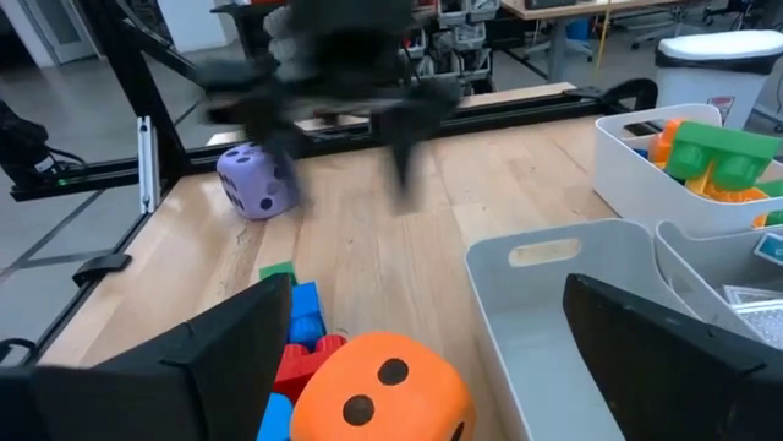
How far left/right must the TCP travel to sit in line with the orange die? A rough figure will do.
left 17mm
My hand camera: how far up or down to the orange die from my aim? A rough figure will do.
down 100mm
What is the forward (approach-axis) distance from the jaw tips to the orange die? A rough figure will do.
71mm
